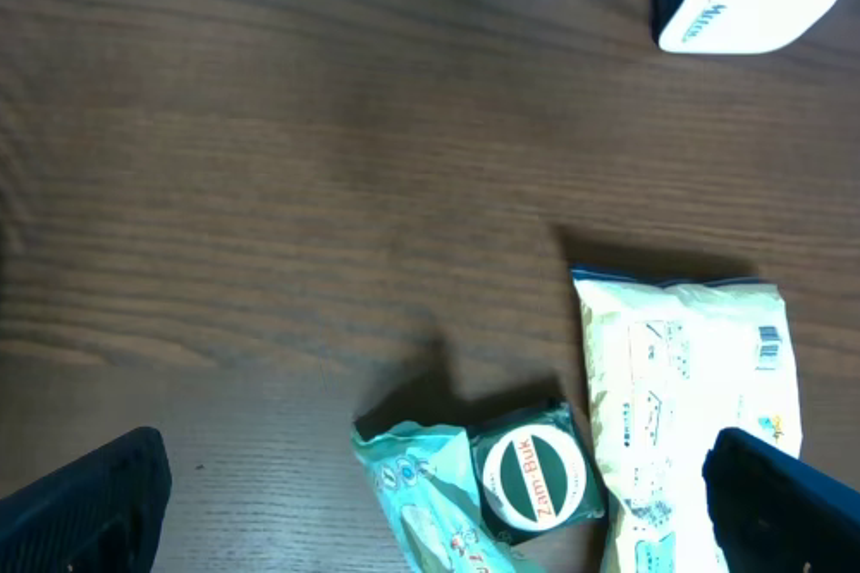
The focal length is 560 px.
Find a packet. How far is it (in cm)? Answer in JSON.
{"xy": [690, 358], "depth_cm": 27.6}
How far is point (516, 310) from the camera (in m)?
0.326
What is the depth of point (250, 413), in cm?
30.6
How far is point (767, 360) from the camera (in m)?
0.293
